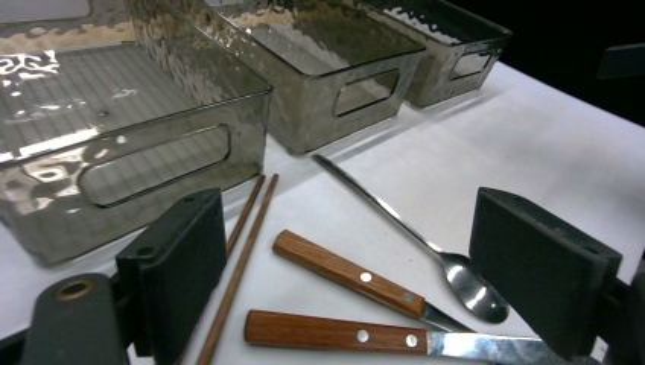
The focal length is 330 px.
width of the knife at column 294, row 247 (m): 0.015
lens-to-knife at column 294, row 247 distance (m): 0.209
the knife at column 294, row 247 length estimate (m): 0.125
